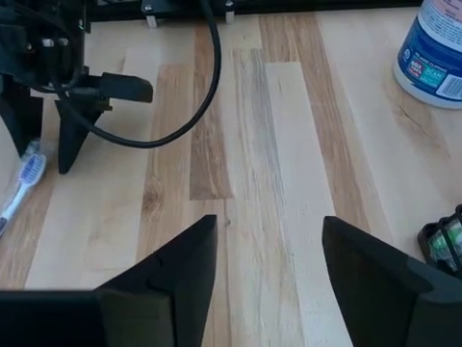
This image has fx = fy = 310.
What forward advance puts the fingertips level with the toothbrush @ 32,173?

7.0 inches.

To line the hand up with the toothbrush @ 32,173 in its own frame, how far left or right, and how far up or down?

8.2 inches left / 1.8 inches down.

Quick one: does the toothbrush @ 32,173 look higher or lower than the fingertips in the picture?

Higher.

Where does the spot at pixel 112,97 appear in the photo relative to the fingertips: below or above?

Above.

